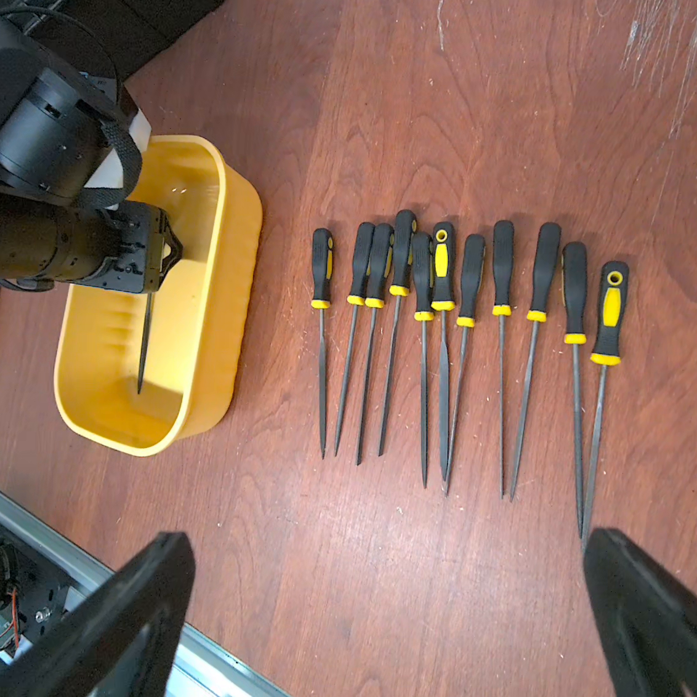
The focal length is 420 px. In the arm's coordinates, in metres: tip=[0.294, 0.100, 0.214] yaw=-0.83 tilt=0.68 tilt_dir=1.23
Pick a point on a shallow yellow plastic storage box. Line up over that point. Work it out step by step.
Shallow yellow plastic storage box: at (191, 185)
Spot straight below the gripper: (498, 440)
Error right in the picture ≈ -0.290 m
Error up in the picture ≈ 0.213 m
Picture right, in the arm's axes = (cos(yaw), sin(yaw)) = (cos(-0.83), sin(-0.83)) = (0.675, -0.738)
Picture up, in the arm's axes = (-sin(yaw), cos(yaw)) = (0.738, 0.675)
Move = error right × picture right + error up × picture up = -0.290 × (0.675, -0.738) + 0.213 × (0.738, 0.675) = (-0.039, 0.358) m
New position = tip + move = (0.294, 0.100) + (-0.039, 0.358) = (0.255, 0.458) m
Length of the move = √((-0.039)² + 0.358²) = 0.360 m
Lined up already (within 0.02 m)? 0.360 ≥ 0.02, so no
